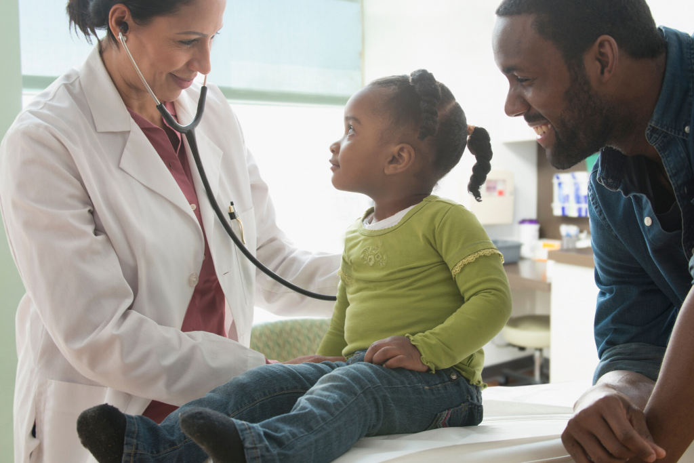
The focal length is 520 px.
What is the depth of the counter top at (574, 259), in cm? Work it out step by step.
Edge pixels: (548, 259), (593, 255)
True span ≈ 22.7 cm
Apparent span = √((593 − 548)² + (259 − 255)²) = 45 px
Distance from the camera = focal length × true span / apparent span = 520 × 22.7 / 45 = 262.3 cm
